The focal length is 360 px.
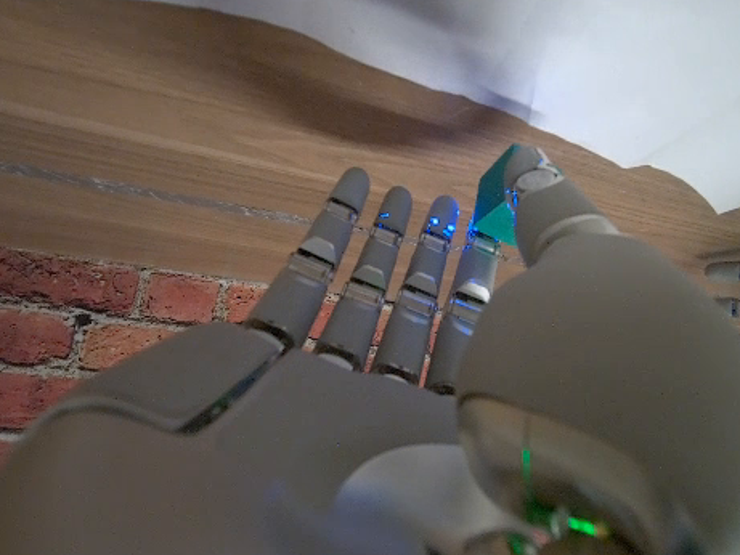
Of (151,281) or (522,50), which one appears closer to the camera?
(522,50)

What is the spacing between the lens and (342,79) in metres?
0.156

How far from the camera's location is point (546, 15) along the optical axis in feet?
0.368

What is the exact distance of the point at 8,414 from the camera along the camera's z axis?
480 millimetres

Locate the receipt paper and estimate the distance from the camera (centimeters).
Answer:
[674, 85], 12.5 centimeters

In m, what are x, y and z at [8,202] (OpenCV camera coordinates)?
(-0.300, -0.057, 0.357)

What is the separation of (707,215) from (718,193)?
0.105ft

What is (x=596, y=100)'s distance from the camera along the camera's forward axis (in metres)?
0.139

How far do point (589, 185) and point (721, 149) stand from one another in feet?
0.199

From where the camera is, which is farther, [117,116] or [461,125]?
[117,116]

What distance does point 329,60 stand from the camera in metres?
0.147

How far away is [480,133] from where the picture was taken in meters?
0.172

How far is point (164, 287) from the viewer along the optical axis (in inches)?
21.02

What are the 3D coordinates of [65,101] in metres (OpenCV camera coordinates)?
(-0.147, -0.080, 0.205)

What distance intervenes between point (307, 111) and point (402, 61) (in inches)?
2.24

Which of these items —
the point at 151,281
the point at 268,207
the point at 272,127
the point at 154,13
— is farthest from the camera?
the point at 151,281

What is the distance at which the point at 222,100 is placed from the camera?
182 mm

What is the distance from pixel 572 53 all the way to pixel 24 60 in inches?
8.86
